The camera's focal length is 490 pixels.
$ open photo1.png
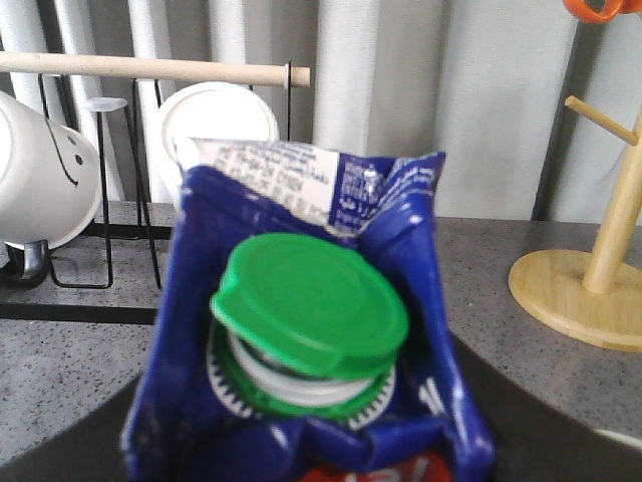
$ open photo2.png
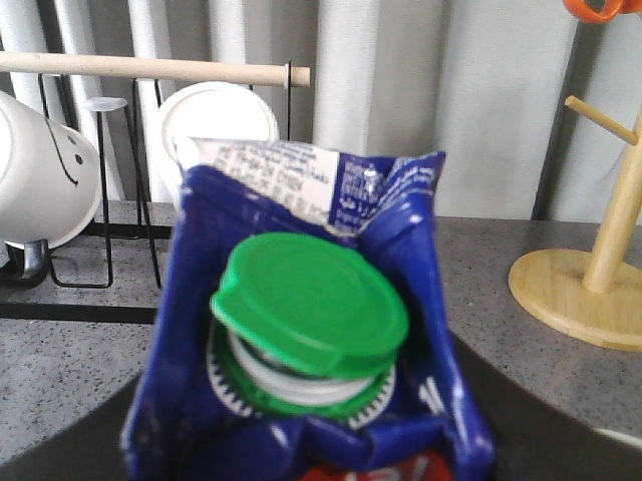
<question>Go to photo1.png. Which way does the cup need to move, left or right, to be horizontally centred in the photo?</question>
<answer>Right</answer>
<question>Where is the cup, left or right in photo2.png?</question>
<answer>Left</answer>
